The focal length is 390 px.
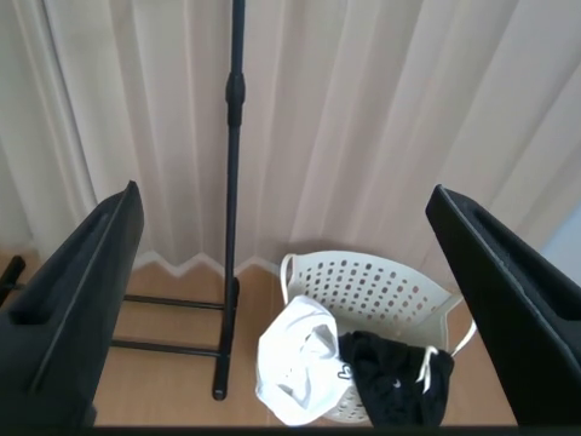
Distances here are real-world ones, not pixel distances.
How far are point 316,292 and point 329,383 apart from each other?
0.40 meters

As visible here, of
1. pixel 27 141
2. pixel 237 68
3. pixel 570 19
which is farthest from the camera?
pixel 27 141

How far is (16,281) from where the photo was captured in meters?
1.25

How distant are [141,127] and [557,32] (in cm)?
98.0

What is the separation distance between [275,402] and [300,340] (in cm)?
14.2

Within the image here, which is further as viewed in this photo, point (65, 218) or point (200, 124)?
point (65, 218)

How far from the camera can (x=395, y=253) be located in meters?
1.42

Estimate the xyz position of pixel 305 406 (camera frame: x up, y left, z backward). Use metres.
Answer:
(-0.400, -0.031, -0.838)

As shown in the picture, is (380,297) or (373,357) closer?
(373,357)

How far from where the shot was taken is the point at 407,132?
1041 millimetres

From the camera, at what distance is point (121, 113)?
3.284 feet

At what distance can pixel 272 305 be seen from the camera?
1.36 m

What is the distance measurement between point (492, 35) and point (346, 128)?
0.37 metres

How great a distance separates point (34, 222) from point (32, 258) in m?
0.23

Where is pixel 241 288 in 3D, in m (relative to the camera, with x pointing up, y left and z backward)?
(-0.252, 0.177, -1.394)

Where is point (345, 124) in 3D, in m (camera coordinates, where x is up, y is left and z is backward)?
(0.244, -0.140, -1.040)

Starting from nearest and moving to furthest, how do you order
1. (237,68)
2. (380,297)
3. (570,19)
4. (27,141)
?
(237,68) < (570,19) < (27,141) < (380,297)

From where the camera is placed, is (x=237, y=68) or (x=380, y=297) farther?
(x=380, y=297)

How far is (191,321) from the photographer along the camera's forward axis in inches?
49.59

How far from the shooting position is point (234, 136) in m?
0.73

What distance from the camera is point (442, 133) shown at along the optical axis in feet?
3.45

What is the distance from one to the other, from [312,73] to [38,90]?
2.294 feet

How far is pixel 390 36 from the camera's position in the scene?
0.88 metres
